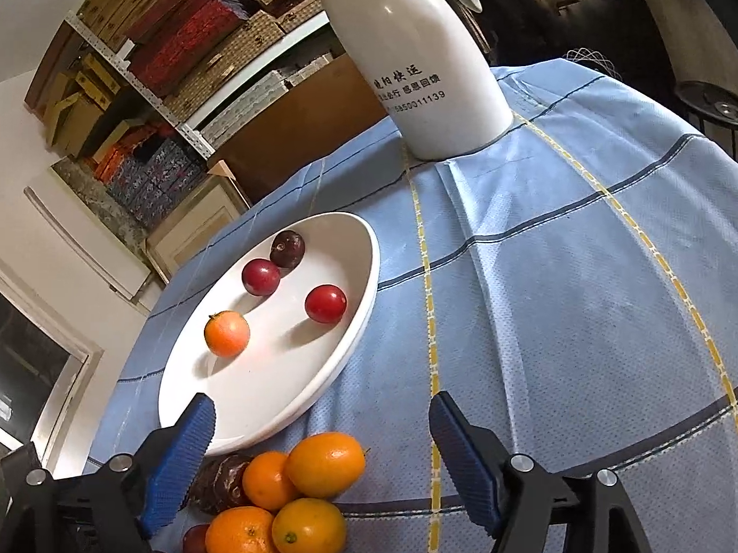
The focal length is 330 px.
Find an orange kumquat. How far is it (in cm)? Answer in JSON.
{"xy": [227, 334], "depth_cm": 29.4}
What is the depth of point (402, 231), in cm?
28.6
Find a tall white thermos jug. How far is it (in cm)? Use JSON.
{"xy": [423, 59], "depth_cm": 23.7}
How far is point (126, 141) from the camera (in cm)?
127.4
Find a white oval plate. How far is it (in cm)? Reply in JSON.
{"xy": [263, 406], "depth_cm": 23.9}
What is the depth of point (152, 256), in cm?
146.6
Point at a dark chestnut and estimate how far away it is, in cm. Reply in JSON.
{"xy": [288, 248], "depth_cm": 34.2}
